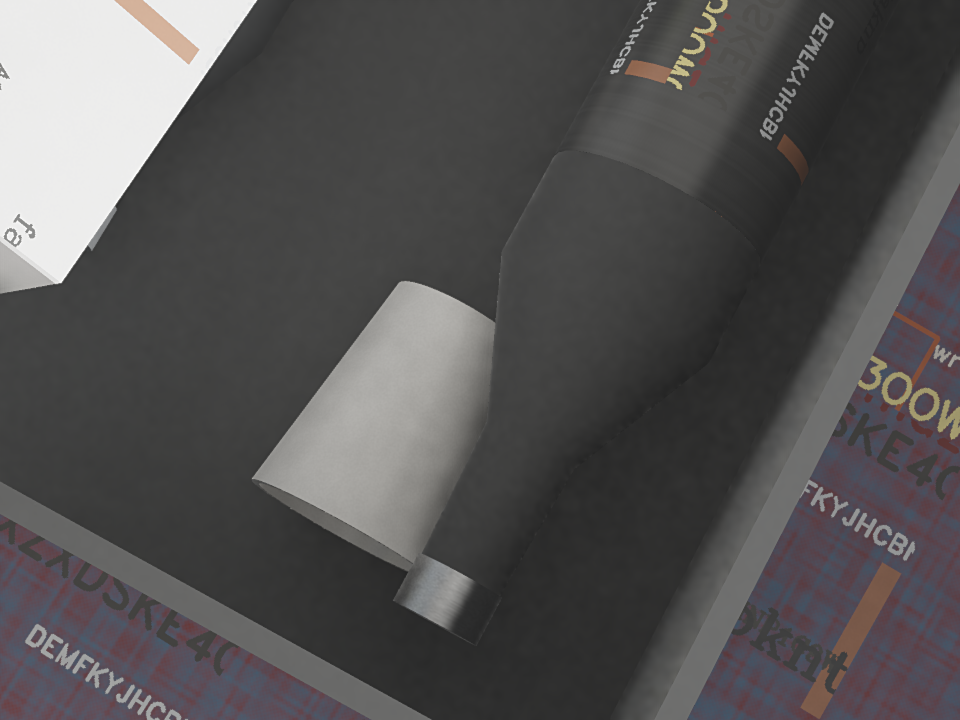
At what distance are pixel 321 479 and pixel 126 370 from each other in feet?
0.370

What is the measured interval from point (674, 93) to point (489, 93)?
0.416ft

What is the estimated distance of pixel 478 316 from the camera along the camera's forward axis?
623 mm

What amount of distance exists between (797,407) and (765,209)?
9.8 cm

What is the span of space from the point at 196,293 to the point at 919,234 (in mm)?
305

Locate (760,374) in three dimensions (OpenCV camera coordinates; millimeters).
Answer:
(100, 5, 678)

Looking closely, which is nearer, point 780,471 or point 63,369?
point 780,471

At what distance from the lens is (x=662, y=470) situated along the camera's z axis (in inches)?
26.38

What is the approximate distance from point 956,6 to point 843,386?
302mm

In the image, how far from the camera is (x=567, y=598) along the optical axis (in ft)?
2.167

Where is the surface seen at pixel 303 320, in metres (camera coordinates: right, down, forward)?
(-0.064, -0.014, 0.682)

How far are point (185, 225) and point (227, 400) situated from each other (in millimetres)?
67

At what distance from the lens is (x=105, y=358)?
2.229 ft

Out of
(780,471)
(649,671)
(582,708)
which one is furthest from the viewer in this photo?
(582,708)

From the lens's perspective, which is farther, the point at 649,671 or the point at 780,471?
the point at 649,671

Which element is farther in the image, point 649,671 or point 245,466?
point 245,466

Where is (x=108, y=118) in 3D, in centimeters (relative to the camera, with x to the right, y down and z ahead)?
(-9.1, -5.9, 46.2)

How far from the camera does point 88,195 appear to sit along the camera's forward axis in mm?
459

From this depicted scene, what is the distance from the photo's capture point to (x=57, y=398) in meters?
0.676

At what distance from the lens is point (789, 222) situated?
0.690 meters

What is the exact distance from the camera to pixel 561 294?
0.583 metres

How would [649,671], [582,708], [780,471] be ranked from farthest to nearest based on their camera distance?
1. [582,708]
2. [649,671]
3. [780,471]

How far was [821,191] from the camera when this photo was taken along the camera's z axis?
2.271 feet
